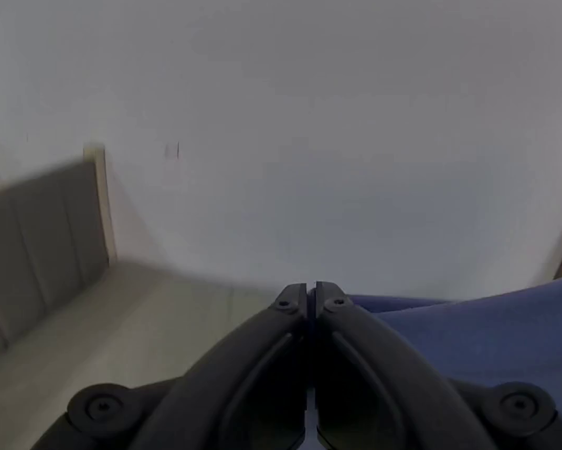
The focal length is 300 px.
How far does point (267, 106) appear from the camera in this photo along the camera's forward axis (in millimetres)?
682

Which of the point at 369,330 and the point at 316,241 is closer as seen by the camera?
the point at 369,330

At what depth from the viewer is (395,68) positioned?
0.590 metres

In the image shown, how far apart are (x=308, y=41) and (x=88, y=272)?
0.906 meters

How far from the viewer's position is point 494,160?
0.628 m

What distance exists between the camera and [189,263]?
36.18 inches

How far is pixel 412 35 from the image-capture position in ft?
1.801

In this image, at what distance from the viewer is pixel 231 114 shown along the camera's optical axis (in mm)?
707

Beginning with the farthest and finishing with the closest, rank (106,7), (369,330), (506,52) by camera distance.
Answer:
(106,7)
(506,52)
(369,330)

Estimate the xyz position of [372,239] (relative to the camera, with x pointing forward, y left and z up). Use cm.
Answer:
(77.5, -24.1, -4.4)

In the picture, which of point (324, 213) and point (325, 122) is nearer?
point (325, 122)

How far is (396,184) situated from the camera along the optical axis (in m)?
0.703

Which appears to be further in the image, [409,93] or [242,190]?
[242,190]

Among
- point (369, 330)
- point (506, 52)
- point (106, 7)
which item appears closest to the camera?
point (369, 330)

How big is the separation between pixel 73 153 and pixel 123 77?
0.343 metres

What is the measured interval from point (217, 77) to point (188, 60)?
3.83 inches

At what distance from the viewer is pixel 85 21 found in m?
0.665

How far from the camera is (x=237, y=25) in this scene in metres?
0.612

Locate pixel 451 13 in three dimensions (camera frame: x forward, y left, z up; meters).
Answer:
(0.504, -0.406, 0.488)

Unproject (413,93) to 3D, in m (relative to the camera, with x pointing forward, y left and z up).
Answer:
(0.605, -0.312, 0.301)

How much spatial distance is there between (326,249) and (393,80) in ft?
1.548

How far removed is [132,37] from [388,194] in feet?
2.727

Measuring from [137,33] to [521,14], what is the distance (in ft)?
3.483
